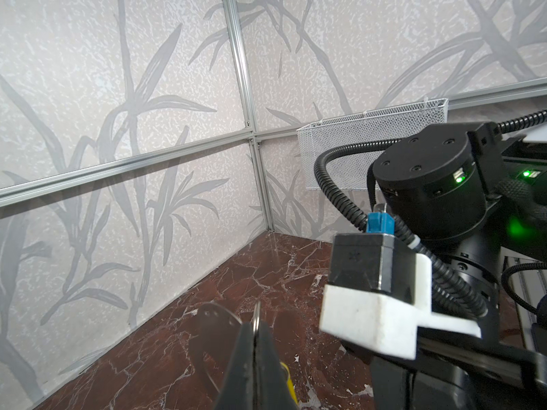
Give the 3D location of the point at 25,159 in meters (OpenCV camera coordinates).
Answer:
(-0.502, -0.087, 0.425)

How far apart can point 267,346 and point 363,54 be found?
0.738 meters

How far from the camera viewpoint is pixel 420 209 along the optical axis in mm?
166

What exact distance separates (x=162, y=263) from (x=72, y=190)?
0.291 meters

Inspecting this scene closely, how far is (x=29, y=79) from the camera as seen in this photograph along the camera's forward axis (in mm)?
423

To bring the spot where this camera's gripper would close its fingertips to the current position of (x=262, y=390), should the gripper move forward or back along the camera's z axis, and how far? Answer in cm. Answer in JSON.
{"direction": "back", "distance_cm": 3.2}

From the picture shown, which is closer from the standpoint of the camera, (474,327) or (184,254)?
(474,327)

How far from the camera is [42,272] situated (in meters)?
0.455

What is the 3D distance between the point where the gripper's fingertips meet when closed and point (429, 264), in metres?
0.089

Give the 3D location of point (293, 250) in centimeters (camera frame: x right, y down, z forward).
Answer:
(6.5, 14.5, 79.9)

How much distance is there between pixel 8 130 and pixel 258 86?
0.693 metres

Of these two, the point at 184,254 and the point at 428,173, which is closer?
the point at 428,173

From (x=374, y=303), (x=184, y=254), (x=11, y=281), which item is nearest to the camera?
(x=374, y=303)

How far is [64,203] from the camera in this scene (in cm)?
47.8

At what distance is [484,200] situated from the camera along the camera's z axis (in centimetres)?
17.1

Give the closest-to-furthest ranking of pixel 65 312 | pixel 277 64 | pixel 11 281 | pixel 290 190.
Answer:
pixel 11 281
pixel 65 312
pixel 277 64
pixel 290 190

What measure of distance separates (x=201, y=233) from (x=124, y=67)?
1.607ft

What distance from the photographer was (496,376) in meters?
0.126

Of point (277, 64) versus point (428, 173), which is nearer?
point (428, 173)

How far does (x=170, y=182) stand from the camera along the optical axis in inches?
26.56

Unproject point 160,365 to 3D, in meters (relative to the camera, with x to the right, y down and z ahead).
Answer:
(-0.241, 0.319, 0.471)

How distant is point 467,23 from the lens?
51.4 cm

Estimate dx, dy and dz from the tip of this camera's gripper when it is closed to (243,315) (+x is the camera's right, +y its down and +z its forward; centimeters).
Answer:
(-6.7, 20.4, 47.1)

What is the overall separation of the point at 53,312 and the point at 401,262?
26.93 inches

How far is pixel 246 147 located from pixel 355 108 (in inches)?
16.55

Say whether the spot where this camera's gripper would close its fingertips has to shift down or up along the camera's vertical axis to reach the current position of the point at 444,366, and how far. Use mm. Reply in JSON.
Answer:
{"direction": "down", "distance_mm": 31}

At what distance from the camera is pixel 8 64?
0.399 metres
